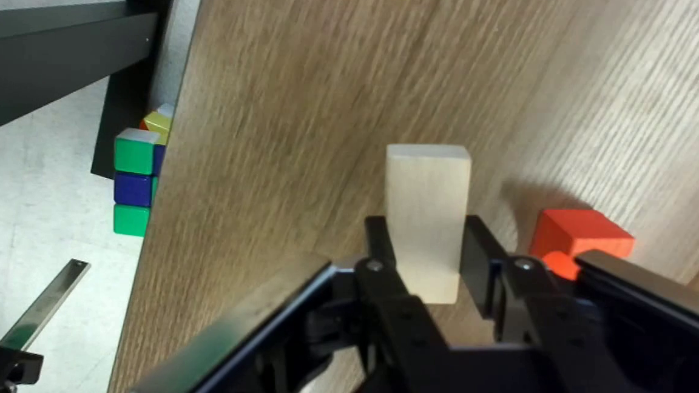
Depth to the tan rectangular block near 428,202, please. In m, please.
About 0.164 meters from the camera.
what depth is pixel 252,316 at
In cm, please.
About 10.3 centimeters from the camera.
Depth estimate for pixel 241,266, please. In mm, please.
Estimated at 222 millimeters.
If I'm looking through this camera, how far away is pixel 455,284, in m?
0.173 meters, roughly.
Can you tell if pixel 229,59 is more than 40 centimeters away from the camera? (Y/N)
N.
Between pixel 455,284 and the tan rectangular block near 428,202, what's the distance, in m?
0.035 meters
